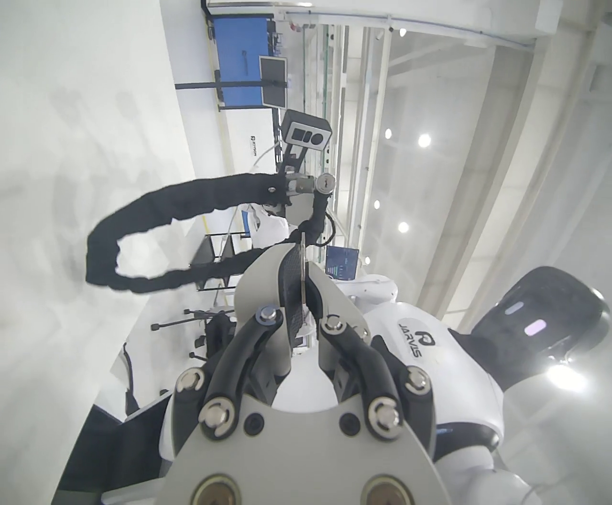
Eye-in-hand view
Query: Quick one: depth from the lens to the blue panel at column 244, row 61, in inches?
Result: 122.3 inches
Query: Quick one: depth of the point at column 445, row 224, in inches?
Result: 153.2 inches
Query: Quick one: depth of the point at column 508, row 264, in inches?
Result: 148.5 inches
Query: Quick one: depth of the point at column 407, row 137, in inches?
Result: 153.9 inches
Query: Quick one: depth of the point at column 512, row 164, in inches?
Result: 121.8 inches
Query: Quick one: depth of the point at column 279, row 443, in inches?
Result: 2.1 inches
